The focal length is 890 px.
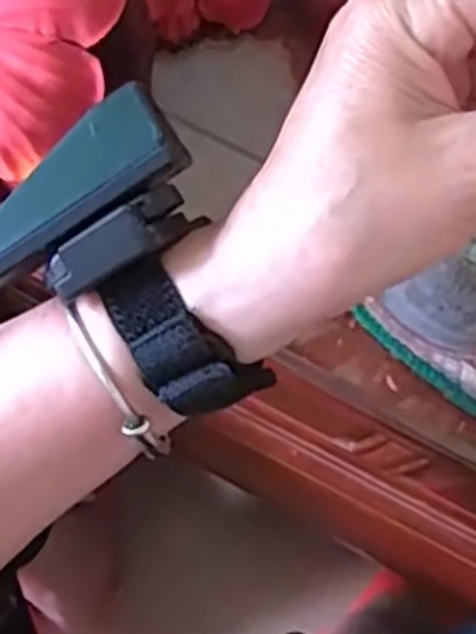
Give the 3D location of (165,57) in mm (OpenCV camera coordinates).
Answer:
(-34, -121, 409)

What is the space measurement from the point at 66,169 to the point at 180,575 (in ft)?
2.32

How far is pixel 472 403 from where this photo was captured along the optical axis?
14.80 inches

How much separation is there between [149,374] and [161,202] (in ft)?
0.16

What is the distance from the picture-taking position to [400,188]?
23.0 centimetres

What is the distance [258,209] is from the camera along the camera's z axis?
24.4 cm

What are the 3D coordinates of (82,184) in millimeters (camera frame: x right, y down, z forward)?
(-43, -37, 242)

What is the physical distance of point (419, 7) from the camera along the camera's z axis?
0.23m

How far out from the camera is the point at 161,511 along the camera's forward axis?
2.917 ft

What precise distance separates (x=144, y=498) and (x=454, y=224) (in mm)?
697

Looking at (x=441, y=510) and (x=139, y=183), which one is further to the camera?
(x=441, y=510)

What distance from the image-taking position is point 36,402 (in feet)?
0.84

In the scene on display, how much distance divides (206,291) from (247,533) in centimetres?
67.7

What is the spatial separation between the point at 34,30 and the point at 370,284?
0.15 meters

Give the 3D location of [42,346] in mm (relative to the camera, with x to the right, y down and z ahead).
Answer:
(-58, 9, 258)

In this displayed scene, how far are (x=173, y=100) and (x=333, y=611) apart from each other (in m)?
0.59

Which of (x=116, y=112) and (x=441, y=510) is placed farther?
(x=441, y=510)

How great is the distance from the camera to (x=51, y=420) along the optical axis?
25.5cm

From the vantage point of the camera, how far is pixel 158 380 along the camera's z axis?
251 mm

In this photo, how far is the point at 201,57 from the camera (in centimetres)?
41.4
